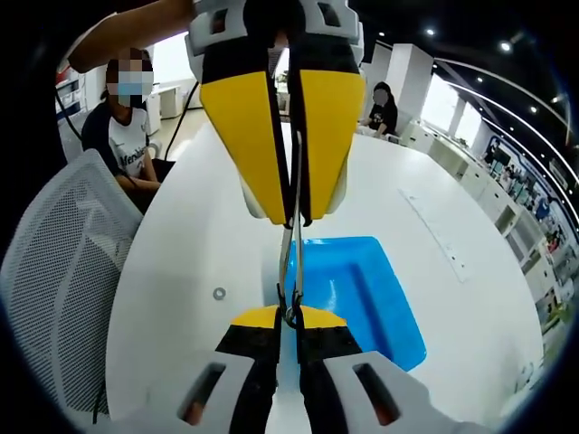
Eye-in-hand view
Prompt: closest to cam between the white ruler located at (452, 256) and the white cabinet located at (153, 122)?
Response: the white ruler

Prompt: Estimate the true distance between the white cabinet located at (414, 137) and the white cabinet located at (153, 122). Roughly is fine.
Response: 4571 mm

